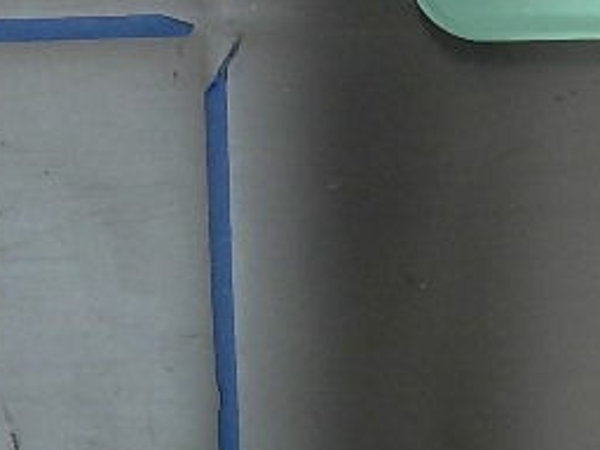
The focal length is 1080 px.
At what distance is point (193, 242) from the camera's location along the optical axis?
1.638 ft

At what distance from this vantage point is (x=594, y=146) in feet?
1.62

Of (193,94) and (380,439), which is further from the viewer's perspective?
(380,439)

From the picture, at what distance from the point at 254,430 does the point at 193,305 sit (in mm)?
68

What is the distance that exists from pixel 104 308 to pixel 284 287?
84 millimetres

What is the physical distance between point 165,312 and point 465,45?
18.4 centimetres

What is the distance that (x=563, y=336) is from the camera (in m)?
0.51

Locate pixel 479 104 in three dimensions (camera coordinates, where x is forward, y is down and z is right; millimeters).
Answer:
(488, -55, 81)

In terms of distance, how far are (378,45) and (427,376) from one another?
0.518 feet

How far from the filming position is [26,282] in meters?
0.50

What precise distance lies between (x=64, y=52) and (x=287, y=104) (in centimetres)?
10.1

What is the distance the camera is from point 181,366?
512mm

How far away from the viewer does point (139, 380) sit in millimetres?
513

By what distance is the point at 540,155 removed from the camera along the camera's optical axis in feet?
1.62

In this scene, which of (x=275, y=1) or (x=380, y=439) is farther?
(x=380, y=439)

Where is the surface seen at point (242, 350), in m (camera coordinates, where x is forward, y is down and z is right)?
(0.512, 0.059, -0.027)

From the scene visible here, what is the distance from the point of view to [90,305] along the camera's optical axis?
504mm

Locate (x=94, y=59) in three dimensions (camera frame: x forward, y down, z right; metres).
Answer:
(0.480, -0.073, -0.091)

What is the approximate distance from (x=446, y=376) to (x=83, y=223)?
0.18m

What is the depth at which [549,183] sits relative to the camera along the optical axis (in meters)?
0.50
